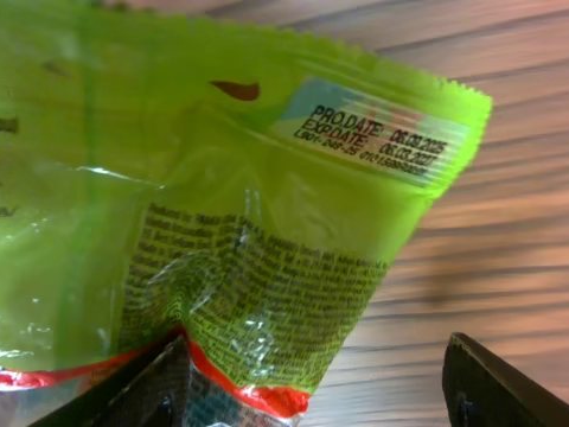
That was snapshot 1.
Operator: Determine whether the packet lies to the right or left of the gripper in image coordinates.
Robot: left
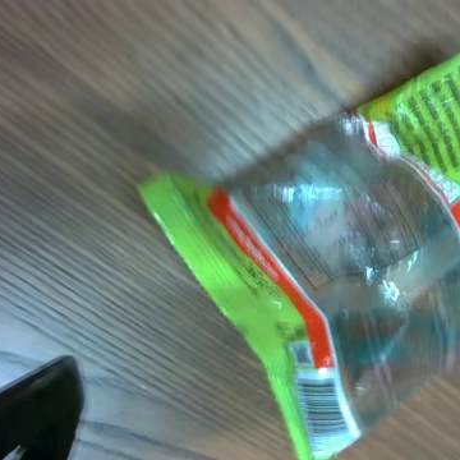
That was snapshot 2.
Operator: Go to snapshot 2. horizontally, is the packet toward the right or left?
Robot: right
